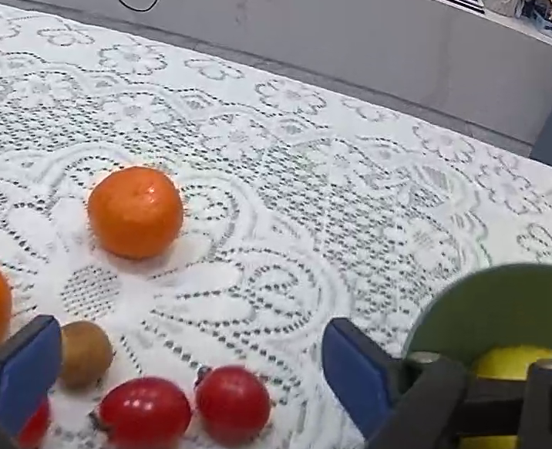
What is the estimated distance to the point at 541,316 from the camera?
0.780ft

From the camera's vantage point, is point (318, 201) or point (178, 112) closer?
point (318, 201)

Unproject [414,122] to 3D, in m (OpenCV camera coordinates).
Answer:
(0.126, -0.090, 0.507)

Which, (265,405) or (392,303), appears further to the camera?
(392,303)

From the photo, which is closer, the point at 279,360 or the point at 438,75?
the point at 279,360

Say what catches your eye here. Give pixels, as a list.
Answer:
- lemon (512, 365)

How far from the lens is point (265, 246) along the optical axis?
0.328 meters

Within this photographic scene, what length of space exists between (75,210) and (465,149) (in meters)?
0.335

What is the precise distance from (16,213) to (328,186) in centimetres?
20.2

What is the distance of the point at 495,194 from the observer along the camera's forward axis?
1.444 ft

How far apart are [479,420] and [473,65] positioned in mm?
1545

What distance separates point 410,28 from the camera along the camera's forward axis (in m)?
1.441

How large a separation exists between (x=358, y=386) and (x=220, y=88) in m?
0.378

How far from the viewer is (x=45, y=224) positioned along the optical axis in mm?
293

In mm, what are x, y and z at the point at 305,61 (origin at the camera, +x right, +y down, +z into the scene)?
(87, -442, 1541)

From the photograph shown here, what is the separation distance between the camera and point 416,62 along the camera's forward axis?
1495mm

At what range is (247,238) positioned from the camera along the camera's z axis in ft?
1.078

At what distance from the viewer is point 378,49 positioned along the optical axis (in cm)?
149.0
